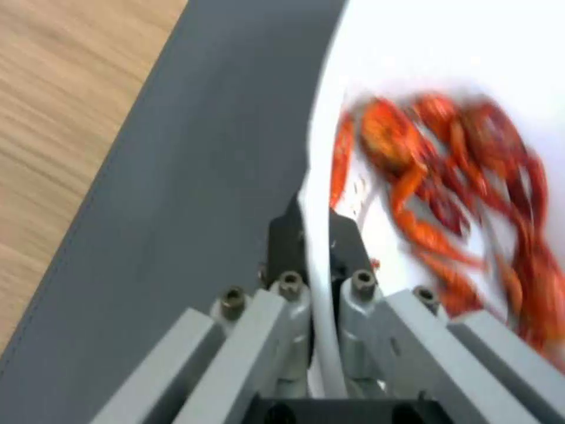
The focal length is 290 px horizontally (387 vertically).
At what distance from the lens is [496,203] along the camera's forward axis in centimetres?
20.8

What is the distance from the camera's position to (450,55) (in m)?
0.195

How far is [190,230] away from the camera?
18.1 cm

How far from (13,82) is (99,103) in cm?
4.8

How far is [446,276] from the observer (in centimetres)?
19.7

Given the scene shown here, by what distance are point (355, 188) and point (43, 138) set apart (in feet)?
0.659

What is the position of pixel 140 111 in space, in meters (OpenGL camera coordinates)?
(-0.095, 0.052, -0.192)

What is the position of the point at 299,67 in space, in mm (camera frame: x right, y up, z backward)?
(15, 89, -232)

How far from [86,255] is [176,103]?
0.306 feet

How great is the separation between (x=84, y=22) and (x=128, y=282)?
5.63 inches

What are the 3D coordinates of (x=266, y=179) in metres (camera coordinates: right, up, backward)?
(-0.010, 0.018, -0.202)

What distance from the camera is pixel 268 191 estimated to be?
200 mm

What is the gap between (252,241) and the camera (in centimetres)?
18.9

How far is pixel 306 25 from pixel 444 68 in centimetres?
11.3

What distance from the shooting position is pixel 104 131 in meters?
0.182

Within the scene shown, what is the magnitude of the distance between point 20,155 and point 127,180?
0.058m

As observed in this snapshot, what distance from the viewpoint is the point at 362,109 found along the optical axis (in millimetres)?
204

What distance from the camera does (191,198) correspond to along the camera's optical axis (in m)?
0.186
